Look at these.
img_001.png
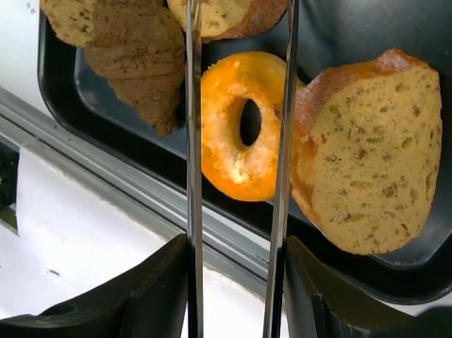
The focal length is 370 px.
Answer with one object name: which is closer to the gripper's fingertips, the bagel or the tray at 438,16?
bagel
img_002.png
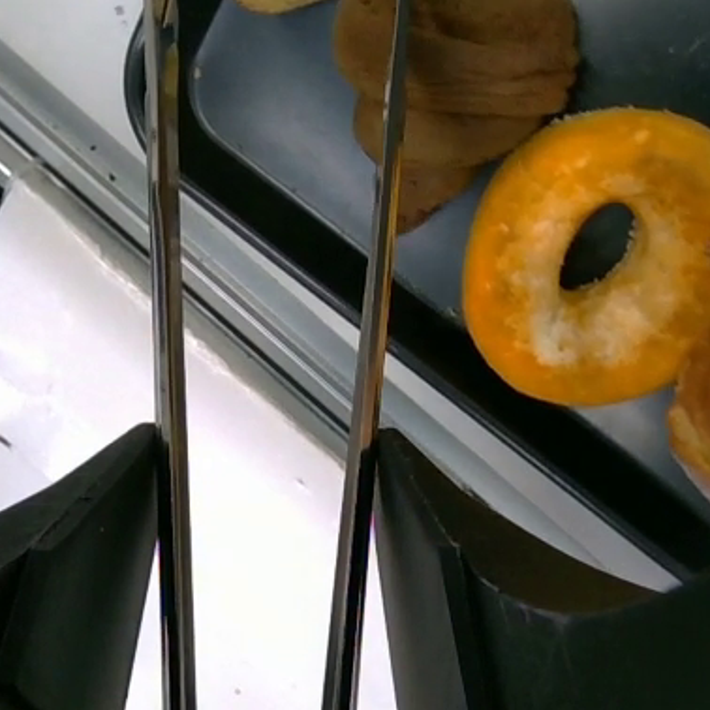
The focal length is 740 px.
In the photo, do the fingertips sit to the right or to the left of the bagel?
left
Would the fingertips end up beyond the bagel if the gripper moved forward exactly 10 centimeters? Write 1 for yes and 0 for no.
1
